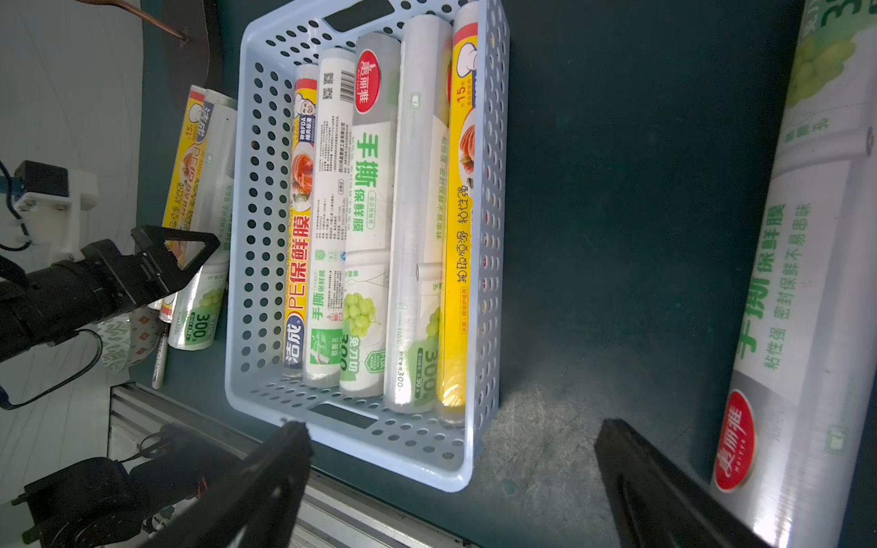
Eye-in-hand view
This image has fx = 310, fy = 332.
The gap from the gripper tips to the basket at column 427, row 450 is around 13 cm.
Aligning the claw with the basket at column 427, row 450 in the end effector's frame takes 1 cm left and 11 cm down.
